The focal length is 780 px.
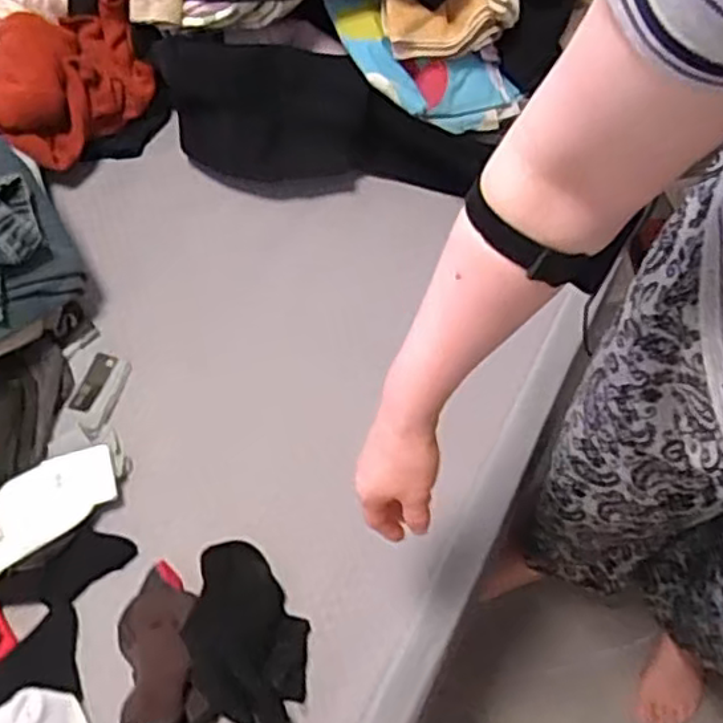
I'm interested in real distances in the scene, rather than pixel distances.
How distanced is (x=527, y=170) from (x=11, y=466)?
2.334 ft

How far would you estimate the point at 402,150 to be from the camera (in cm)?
103.4

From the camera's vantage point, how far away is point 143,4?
3.353 feet

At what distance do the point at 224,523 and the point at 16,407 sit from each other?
0.284 meters

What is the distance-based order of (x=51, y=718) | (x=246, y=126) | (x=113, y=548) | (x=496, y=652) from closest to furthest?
(x=51, y=718), (x=113, y=548), (x=246, y=126), (x=496, y=652)

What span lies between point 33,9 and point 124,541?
0.729 m

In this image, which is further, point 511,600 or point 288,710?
point 511,600

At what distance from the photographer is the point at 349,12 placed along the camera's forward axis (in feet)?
3.123

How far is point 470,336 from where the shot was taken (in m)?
0.510

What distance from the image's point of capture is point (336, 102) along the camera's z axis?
0.987 m

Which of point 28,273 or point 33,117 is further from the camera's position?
point 33,117

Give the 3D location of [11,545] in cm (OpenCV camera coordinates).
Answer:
(-36.9, 19.2, 85.0)

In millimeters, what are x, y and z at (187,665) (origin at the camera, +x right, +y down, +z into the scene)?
(-168, 291, 787)

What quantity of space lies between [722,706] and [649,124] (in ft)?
3.978

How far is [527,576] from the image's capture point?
131.0 cm

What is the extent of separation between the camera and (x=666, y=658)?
4.078 feet

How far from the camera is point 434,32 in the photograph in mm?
946

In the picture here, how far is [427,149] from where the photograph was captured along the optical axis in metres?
1.037

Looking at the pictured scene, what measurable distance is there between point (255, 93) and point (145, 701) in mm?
701

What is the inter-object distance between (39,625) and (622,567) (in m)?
0.770

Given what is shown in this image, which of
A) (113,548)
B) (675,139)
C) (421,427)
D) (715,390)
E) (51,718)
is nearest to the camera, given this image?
(675,139)

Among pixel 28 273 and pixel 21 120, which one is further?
pixel 21 120

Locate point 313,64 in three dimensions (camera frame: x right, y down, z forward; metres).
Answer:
(-0.062, -0.385, 0.978)
